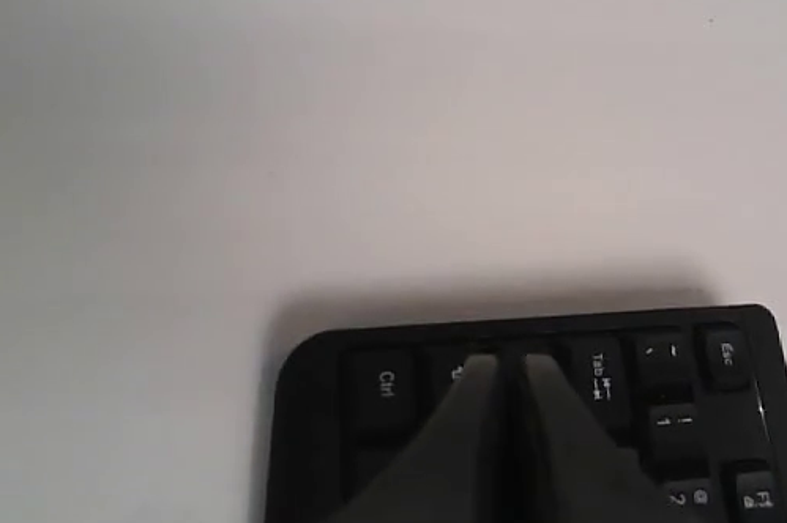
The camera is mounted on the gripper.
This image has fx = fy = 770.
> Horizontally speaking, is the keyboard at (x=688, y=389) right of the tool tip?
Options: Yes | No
Yes
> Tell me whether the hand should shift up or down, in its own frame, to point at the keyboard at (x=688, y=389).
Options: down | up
down
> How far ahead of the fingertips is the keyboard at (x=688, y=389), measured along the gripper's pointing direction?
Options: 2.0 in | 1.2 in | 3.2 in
3.2 in
